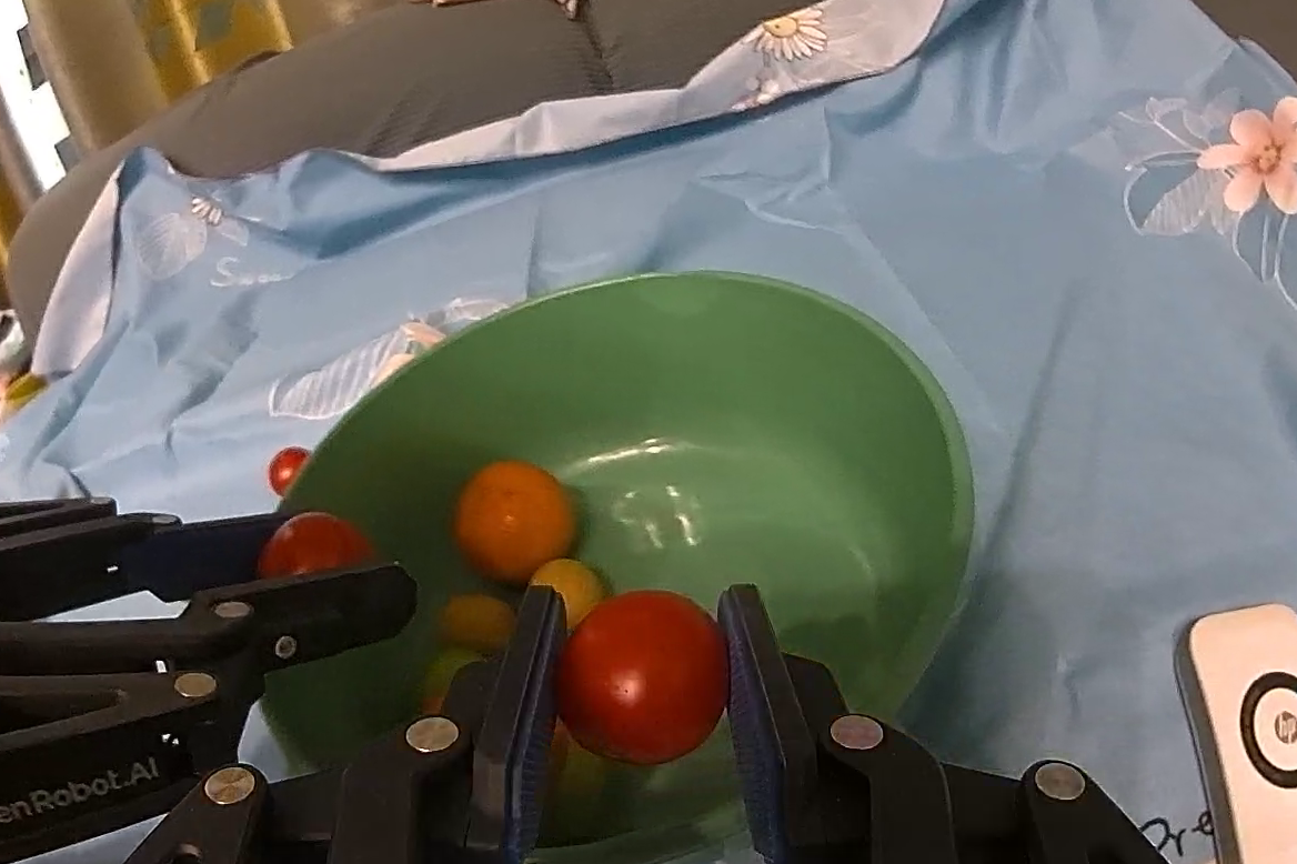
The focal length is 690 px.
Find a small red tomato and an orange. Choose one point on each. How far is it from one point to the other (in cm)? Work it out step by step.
Small red tomato: at (314, 541), depth ≈ 14.3 cm
Orange: at (512, 516), depth ≈ 23.4 cm
Offset across the image ≈ 3.1 cm
Depth offset = 23.4 - 14.3 = 9.1 cm
Distance = √(offset across the image² + depth offset²) = √(3.1² + 9.1²) = 9.6 cm
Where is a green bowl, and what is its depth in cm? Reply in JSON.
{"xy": [729, 425], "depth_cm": 25.9}
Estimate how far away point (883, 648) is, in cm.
18.5
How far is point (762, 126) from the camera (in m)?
0.521
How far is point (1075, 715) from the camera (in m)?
0.166
